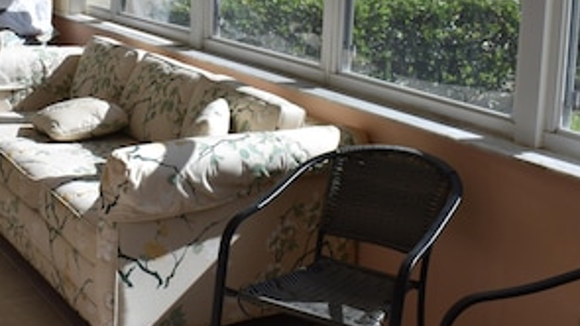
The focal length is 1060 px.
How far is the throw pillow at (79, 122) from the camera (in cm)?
438.7
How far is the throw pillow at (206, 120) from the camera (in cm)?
365.0
